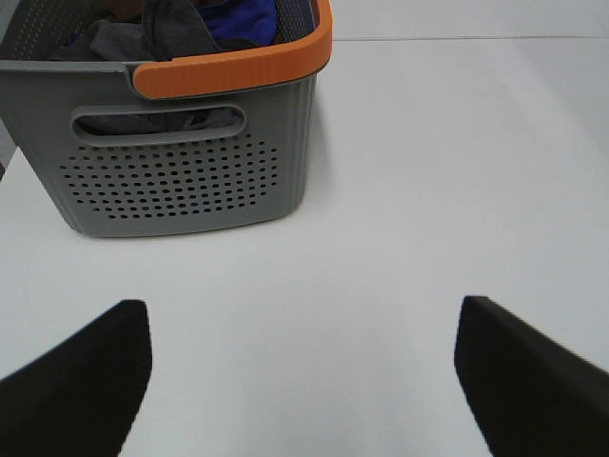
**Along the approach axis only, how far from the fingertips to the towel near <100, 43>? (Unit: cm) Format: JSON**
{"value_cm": 39.7}

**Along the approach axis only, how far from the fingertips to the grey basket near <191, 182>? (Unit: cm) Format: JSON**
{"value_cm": 27.4}

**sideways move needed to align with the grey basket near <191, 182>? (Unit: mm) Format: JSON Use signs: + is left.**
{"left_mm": 89}

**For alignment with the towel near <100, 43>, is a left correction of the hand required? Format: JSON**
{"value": true}

